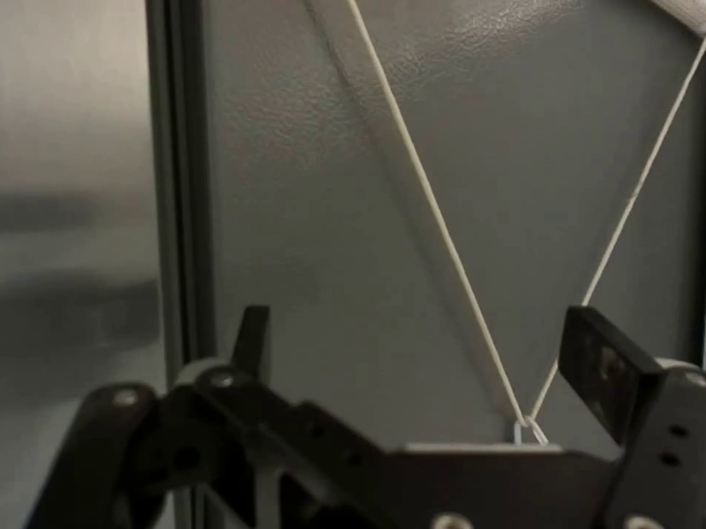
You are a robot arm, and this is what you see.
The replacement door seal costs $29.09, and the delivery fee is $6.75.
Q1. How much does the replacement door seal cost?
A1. The replacement door seal costs $29.09.

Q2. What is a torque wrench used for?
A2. It is used to tighten bolts or nuts to a set torque.

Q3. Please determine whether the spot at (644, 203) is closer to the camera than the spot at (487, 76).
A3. no

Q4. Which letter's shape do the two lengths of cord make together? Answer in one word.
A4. V

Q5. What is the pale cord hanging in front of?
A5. A grey textured panel

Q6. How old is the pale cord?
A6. Can't tell from the photo

